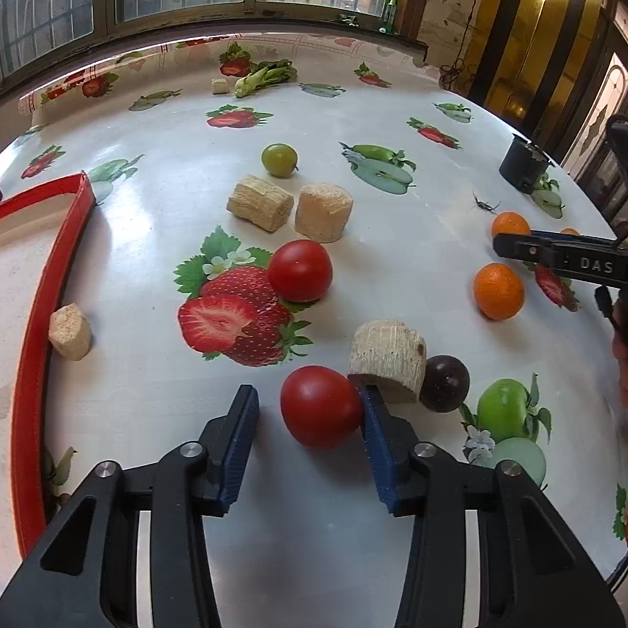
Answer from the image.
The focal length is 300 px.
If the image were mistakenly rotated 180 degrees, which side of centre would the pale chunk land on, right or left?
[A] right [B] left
[A]
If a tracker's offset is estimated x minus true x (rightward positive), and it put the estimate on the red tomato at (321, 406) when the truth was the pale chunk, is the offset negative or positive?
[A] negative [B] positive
[B]
